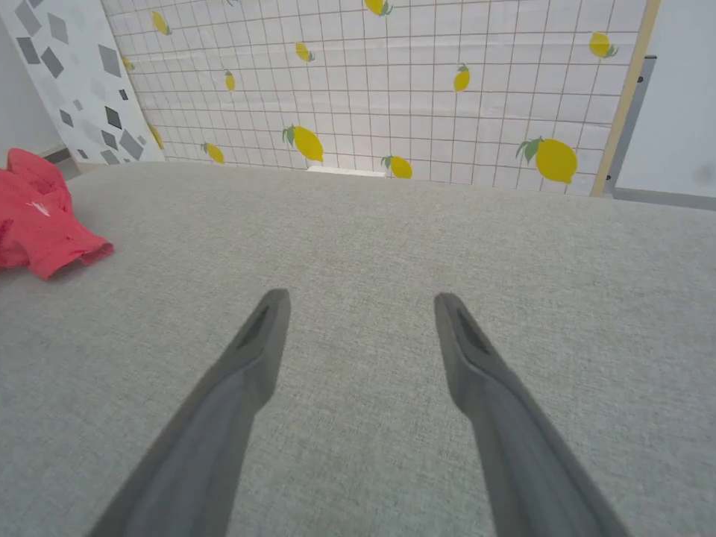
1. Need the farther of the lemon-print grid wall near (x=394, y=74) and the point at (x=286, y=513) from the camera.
lemon-print grid wall near (x=394, y=74)
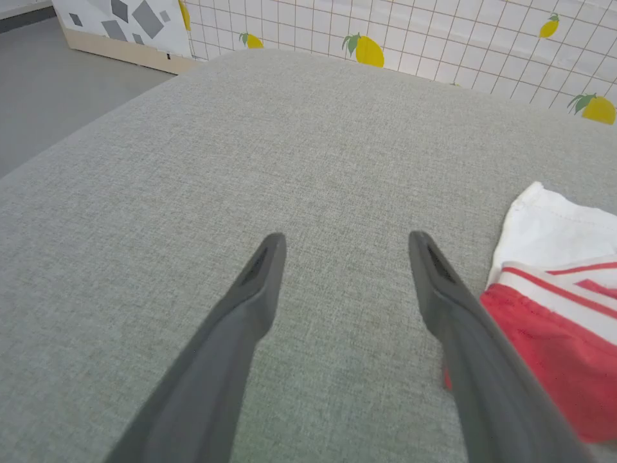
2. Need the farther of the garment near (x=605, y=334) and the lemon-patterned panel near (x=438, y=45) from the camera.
lemon-patterned panel
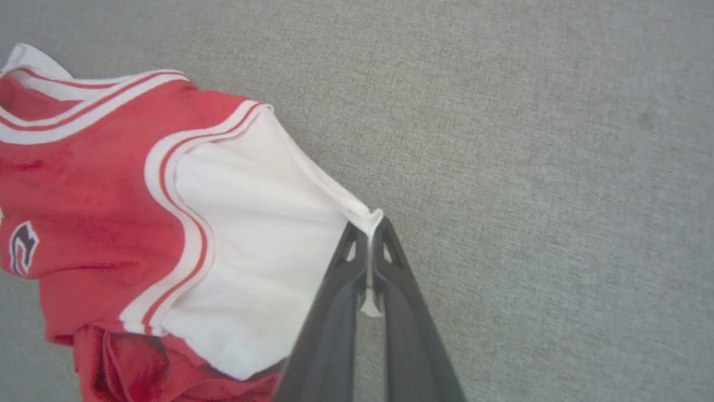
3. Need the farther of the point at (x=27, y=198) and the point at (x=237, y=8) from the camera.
point at (x=237, y=8)
